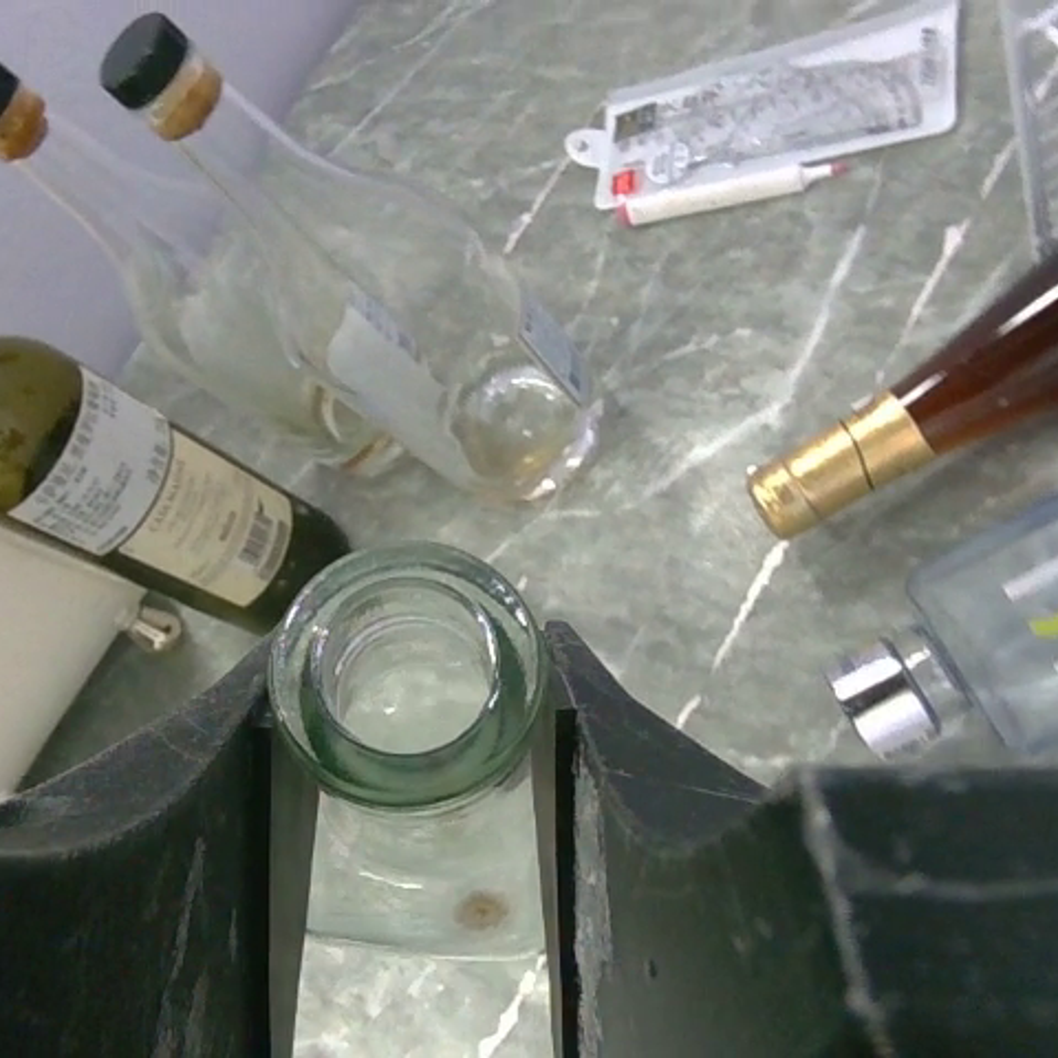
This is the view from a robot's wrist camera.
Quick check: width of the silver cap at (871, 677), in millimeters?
23 mm
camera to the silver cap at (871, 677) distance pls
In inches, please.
11.5 in
